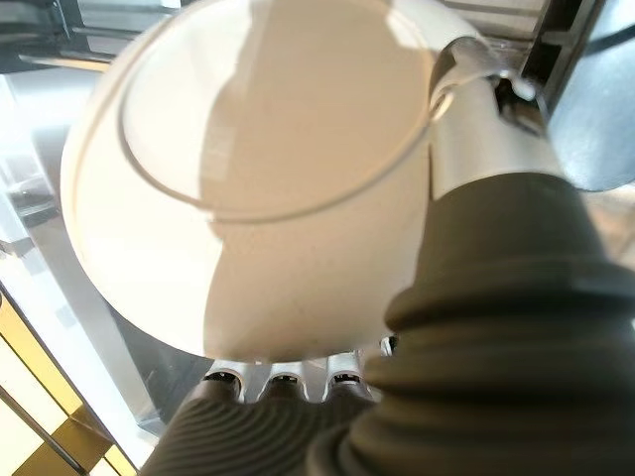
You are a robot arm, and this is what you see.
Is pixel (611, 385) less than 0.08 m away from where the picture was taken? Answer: Yep.
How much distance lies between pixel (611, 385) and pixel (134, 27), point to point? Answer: I get 0.318 m.
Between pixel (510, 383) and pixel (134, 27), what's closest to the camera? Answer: Looks like pixel (510, 383).
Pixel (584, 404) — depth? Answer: Close to 0.041 m.
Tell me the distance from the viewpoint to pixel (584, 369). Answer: That's 0.042 m.
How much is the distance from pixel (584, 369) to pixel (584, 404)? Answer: The distance is about 0.005 m.
